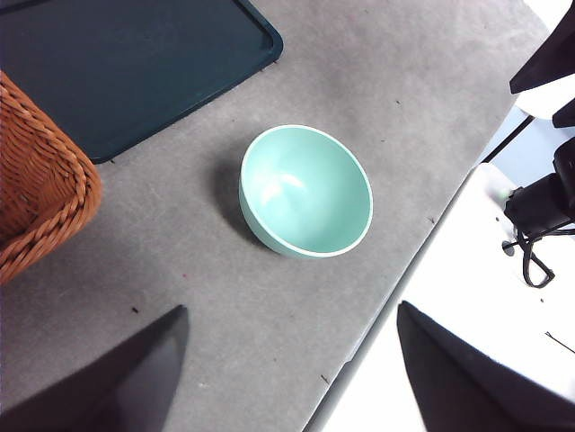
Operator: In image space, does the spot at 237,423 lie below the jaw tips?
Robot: Yes.
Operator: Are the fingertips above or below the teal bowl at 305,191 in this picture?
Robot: The fingertips appear below the teal bowl at 305,191 in the picture.
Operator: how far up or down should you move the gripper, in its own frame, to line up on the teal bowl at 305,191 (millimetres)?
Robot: The gripper should go 44 millimetres down.
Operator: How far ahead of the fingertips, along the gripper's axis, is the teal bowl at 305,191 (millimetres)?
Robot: Roughly 274 millimetres.
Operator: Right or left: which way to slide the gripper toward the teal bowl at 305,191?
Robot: Right, I think.
